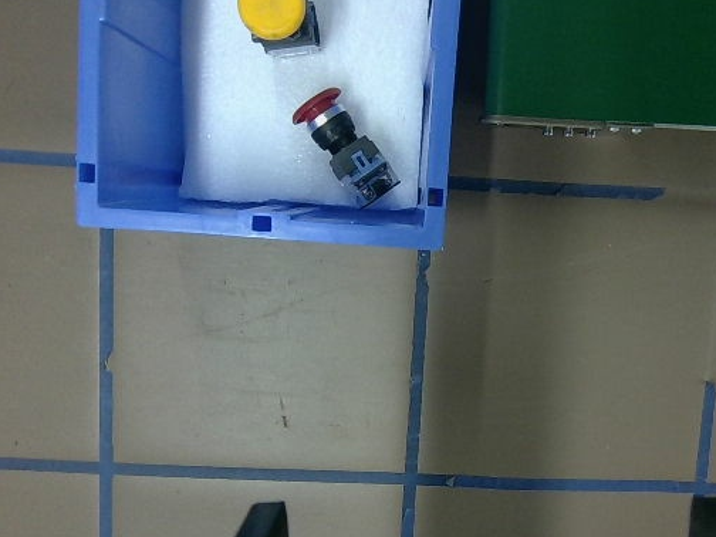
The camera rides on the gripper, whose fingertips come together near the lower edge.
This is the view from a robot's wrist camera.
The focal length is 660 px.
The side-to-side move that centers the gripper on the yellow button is eleven centimetres to the left.
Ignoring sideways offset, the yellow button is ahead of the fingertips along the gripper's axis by twenty-four centimetres.
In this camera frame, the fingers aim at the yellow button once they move up.
